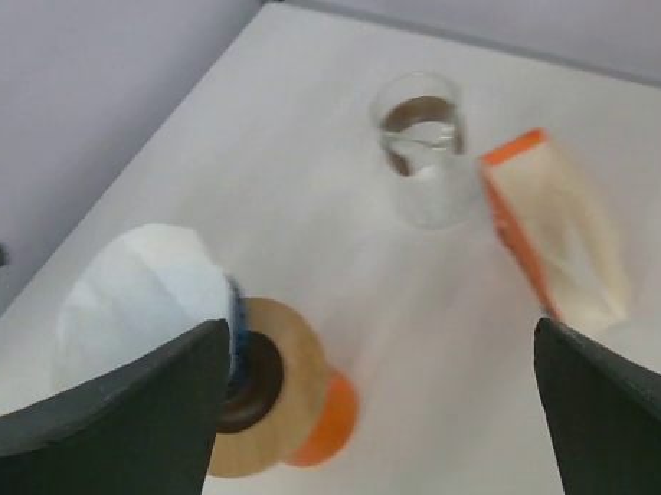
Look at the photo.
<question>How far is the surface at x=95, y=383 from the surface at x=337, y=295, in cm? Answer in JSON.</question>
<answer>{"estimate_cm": 44.2}</answer>
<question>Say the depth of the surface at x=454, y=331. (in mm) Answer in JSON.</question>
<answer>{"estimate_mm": 487}</answer>
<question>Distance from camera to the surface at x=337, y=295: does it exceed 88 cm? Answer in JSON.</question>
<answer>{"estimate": false}</answer>
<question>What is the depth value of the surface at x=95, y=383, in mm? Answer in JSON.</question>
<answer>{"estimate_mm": 103}</answer>
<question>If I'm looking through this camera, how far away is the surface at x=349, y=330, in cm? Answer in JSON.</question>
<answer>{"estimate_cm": 52.0}</answer>
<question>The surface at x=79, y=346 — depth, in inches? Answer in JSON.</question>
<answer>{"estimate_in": 11.6}</answer>
